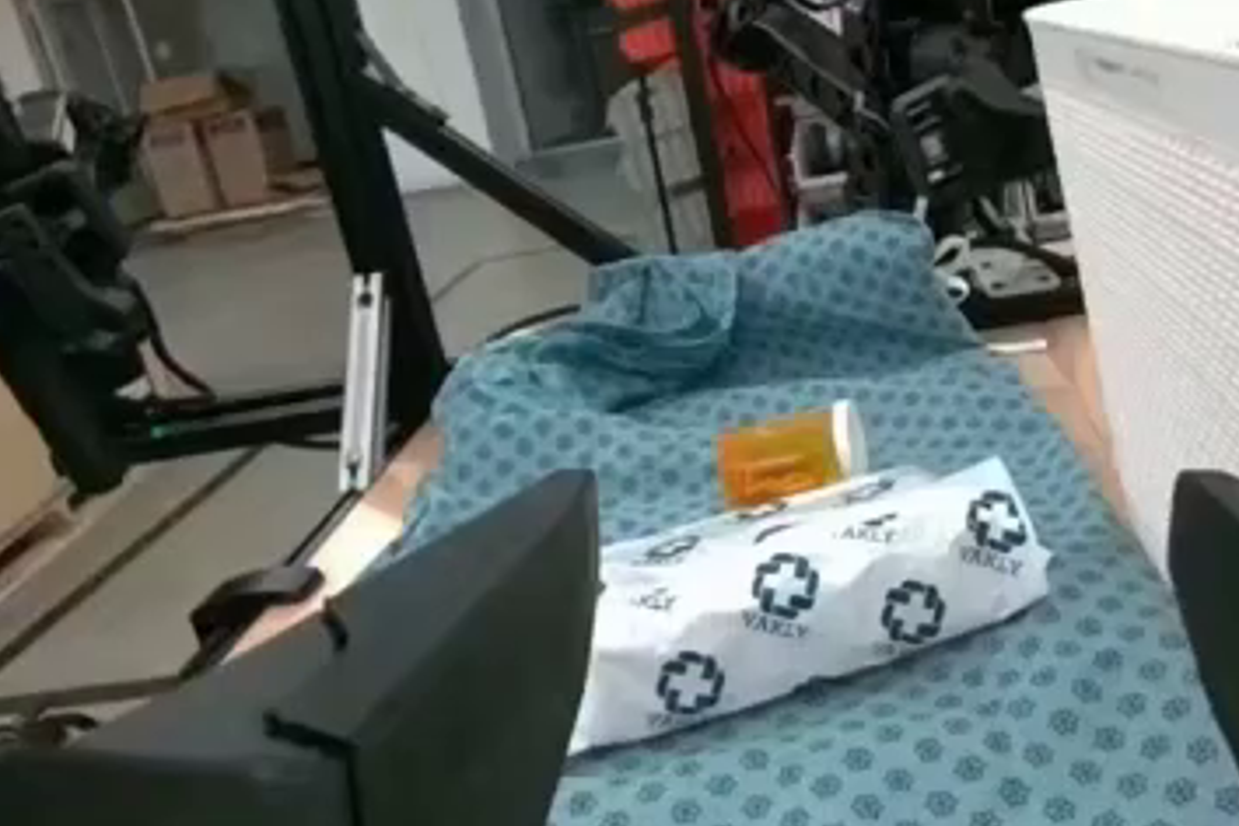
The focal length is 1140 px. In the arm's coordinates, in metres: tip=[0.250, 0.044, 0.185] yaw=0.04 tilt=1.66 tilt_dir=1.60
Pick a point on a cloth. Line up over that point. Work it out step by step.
Cloth: at (981, 792)
Spot straight below the gripper: below the picture
Error right in the picture ≈ 0.015 m
Error up in the picture ≈ 0.187 m
Picture right, in the arm's axes = (cos(yaw), sin(yaw)) = (cos(0.04), sin(0.04)) = (0.999, 0.040)
Picture up, in the arm's axes = (-sin(yaw), cos(yaw)) = (-0.040, 0.999)
Move = error right × picture right + error up × picture up = 0.015 × (0.999, 0.040) + 0.187 × (-0.040, 0.999) = (0.008, 0.187) m
New position = tip + move = (0.250, 0.044) + (0.008, 0.187) = (0.258, 0.231) m
Length of the move = √(0.008² + 0.187²) = 0.187 m
Lined up before moving (within 0.02 m)? 0.187 ≥ 0.02, so no
